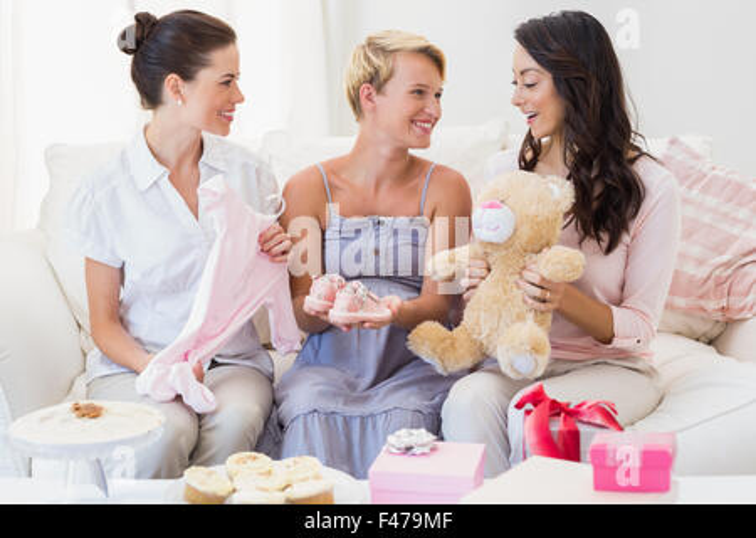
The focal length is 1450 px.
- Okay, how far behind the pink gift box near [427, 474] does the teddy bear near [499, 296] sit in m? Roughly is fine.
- I'd say 0.5 m.
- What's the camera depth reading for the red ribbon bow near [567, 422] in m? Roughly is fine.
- The red ribbon bow near [567, 422] sits about 2.5 m away.
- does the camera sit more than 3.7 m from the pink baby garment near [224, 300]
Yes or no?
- no
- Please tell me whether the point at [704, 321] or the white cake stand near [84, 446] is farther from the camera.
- The farther one is the point at [704, 321].
